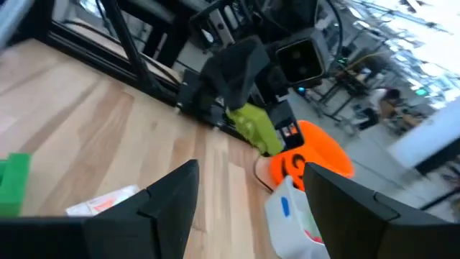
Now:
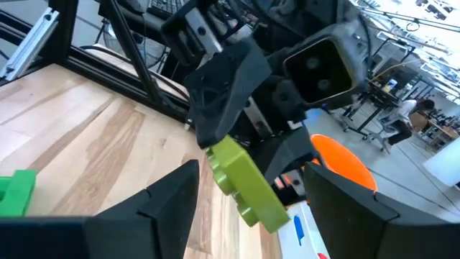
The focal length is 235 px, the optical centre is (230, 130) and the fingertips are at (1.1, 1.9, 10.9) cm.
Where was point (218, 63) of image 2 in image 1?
[233, 52]
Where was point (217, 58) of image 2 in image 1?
[232, 48]
